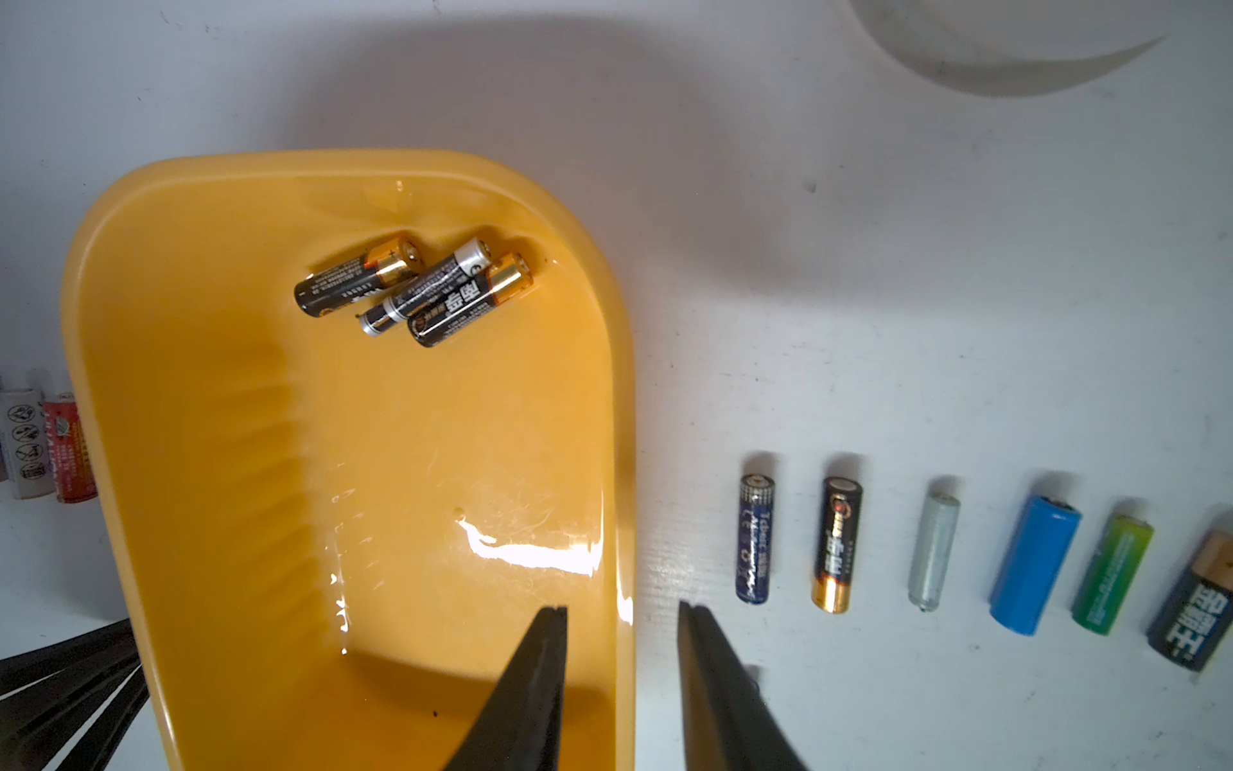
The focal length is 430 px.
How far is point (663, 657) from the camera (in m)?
0.197
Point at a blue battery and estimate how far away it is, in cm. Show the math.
Pixel: (1050, 520)
Edge pixels: (1007, 628), (1057, 501)
Apparent size = sqrt((1057 - 1007)^2 + (628 - 501)^2) = 136 px
Real size ≈ 5.0 cm
Depth = focal length * real size / apparent size = 430 * 5.0 / 136 = 15.8 cm
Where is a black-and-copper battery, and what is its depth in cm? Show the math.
Pixel: (841, 491)
Edge pixels: (829, 612), (844, 478)
Apparent size = sqrt((844 - 829)^2 + (612 - 478)^2) = 135 px
Real size ≈ 5.1 cm
Depth = focal length * real size / apparent size = 430 * 5.1 / 135 = 16.2 cm
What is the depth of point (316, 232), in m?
0.158
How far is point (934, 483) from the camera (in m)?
0.169
